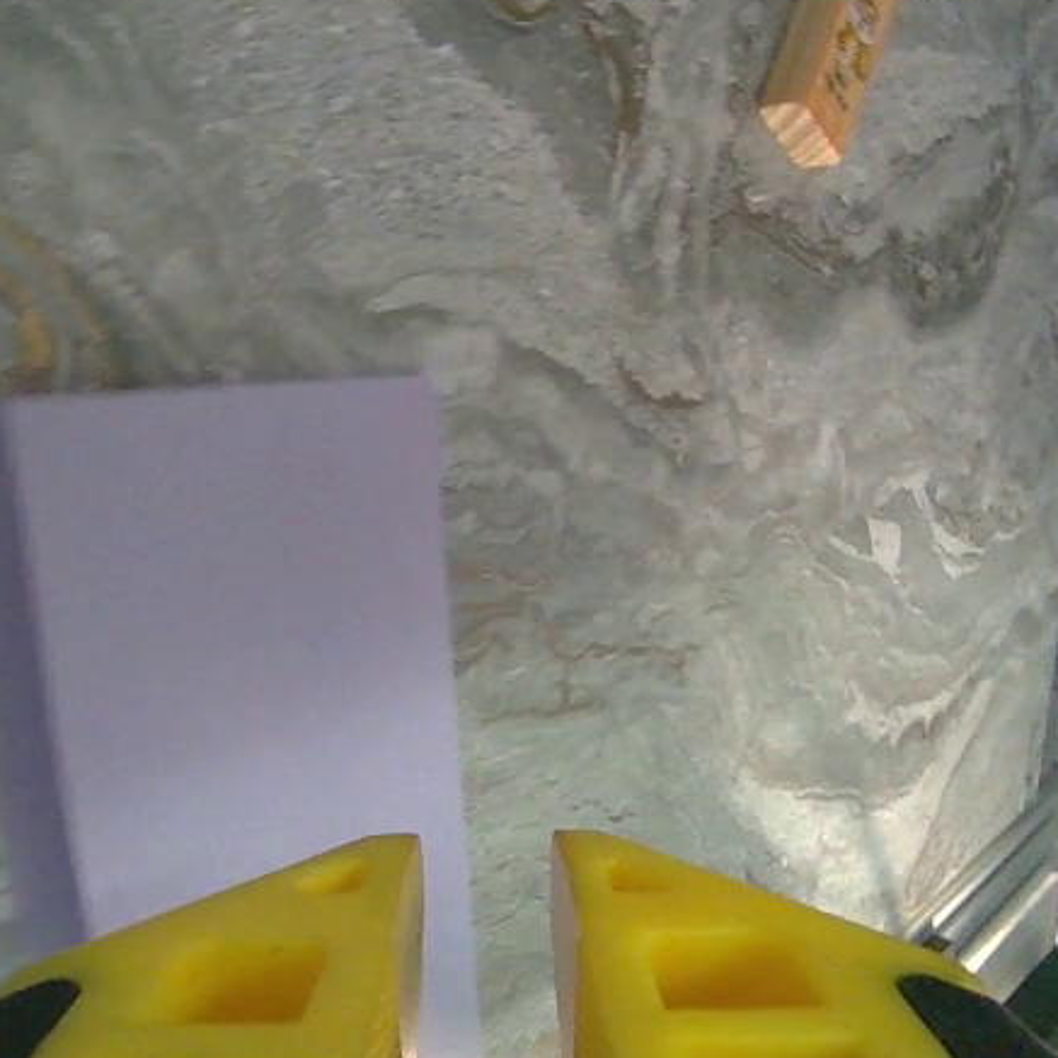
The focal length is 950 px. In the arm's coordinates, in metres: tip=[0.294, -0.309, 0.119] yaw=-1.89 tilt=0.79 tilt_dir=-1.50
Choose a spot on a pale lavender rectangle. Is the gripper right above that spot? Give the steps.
Pale lavender rectangle: at (223, 696)
Going straight down, the gripper lands at: (177, 704)
Error right in the picture ≈ 0.009 m
Error up in the picture ≈ -0.001 m
Picture right, in the arm's axes = (cos(yaw), sin(yaw)) = (cos(-1.89), sin(-1.89)) = (-0.314, -0.949)
Picture up, in the arm's axes = (-sin(yaw), cos(yaw)) = (0.949, -0.314)
Move = error right · picture right + error up · picture up = 0.009 · (-0.314, -0.949) + (-0.001) · (0.949, -0.314) = (-0.004, -0.008) m
New position = tip + move = (0.294, -0.309) + (-0.004, -0.008) = (0.290, -0.317) m
Distance to move = √((-0.004)² + (-0.008)²) = 0.009 m
Lined up (within 0.02 m)? 0.009 < 0.02, so yes
